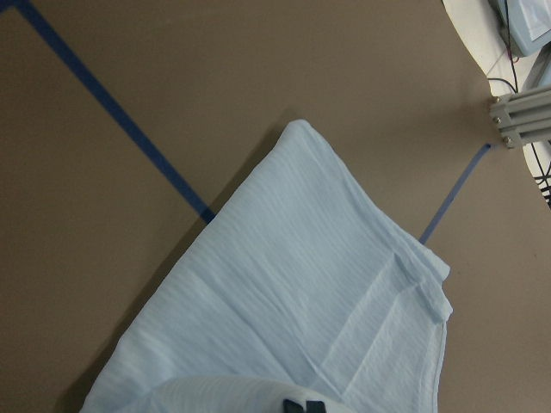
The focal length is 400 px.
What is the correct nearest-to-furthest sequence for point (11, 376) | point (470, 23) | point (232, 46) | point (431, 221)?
point (11, 376), point (232, 46), point (431, 221), point (470, 23)

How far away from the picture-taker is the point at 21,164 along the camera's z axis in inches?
10.38

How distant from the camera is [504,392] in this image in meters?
0.520

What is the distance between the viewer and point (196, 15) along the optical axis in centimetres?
33.3

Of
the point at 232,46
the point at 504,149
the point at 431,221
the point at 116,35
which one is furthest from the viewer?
the point at 504,149

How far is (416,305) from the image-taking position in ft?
1.459

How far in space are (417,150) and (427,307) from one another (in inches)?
7.10

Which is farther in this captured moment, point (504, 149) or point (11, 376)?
point (504, 149)

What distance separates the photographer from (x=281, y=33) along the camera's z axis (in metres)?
0.376

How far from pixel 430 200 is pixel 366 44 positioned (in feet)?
0.627

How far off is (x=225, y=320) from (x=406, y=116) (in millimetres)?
302

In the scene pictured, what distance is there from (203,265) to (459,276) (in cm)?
32.7

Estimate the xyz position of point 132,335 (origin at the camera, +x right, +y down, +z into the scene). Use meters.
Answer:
(-0.105, 0.093, 0.291)

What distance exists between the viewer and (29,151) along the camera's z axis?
26.6 cm

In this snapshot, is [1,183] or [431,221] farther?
[431,221]

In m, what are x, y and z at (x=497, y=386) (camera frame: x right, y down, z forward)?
(0.284, 0.229, 0.512)

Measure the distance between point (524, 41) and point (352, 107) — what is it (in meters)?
0.526

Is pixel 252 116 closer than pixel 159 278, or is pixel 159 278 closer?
pixel 159 278

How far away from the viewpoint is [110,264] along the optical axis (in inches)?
11.33

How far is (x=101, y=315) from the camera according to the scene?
0.927 ft

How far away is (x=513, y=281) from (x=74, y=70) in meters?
0.572

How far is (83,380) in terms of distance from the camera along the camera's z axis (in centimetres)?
27.4

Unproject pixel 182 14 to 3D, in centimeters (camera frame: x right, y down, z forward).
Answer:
(-7.6, -15.9, 32.7)
